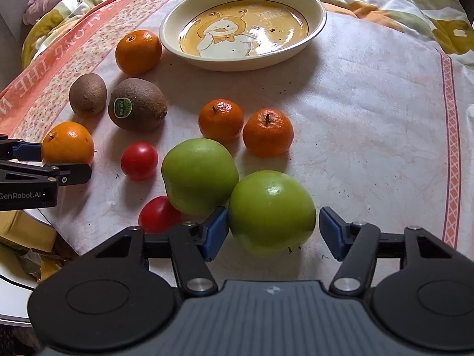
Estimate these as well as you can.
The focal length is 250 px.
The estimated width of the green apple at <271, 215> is 46 millimeters.
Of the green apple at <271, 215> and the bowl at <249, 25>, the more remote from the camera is the bowl.
